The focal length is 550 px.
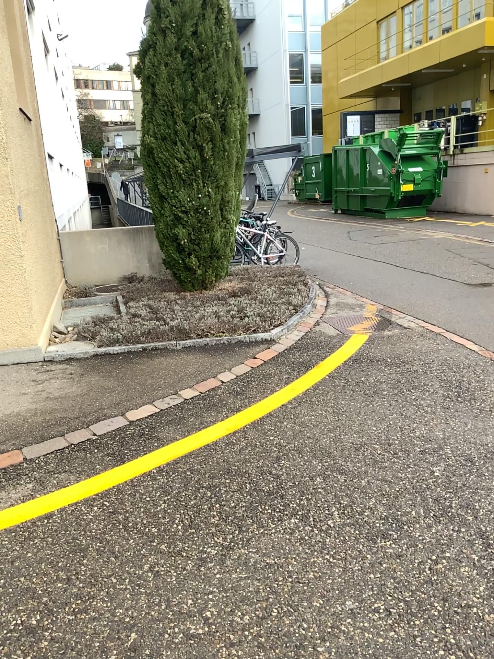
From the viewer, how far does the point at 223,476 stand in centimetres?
293

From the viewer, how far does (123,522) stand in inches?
100

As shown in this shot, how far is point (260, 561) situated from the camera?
226 cm

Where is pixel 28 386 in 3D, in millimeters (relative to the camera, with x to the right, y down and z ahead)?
(-1661, 487, 4172)

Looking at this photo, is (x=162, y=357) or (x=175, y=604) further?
(x=162, y=357)

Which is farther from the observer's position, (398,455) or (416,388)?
(416,388)

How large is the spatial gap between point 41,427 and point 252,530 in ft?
5.75

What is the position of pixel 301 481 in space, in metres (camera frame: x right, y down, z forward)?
(0.29, 0.83, 2.85)

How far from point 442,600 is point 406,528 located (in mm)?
423

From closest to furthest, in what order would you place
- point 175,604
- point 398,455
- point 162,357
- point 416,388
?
point 175,604
point 398,455
point 416,388
point 162,357

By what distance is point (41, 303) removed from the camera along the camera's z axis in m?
4.84

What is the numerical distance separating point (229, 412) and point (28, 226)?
2.39 m

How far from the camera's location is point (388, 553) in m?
2.28

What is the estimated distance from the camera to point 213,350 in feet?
16.1

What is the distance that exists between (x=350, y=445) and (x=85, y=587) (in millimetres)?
1673

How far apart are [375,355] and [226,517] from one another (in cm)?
254

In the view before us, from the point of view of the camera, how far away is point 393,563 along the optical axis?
2.22 meters

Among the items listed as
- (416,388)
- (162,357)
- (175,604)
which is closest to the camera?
(175,604)

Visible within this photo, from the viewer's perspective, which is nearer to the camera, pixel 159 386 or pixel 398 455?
pixel 398 455

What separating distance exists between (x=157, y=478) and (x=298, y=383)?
1.56 metres

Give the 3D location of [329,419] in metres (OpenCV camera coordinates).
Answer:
(0.54, 0.63, 3.57)

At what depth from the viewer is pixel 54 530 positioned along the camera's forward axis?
2479 millimetres

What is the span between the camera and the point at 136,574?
2207 mm
